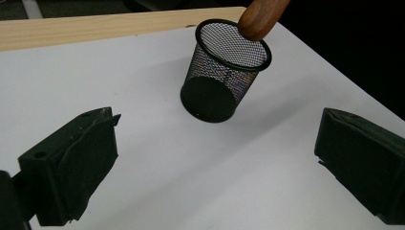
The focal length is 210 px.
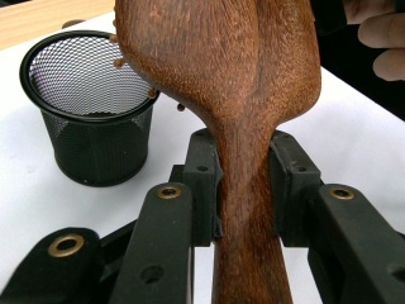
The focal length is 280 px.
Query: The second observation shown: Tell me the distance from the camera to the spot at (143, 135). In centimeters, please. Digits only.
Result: 23
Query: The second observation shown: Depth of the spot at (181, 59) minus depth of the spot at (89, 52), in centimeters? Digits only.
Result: -15
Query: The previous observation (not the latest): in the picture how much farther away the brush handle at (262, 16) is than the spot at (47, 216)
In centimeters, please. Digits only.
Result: 12
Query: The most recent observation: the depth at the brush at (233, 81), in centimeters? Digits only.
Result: 8
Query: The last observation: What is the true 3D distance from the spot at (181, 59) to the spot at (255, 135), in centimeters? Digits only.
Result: 3
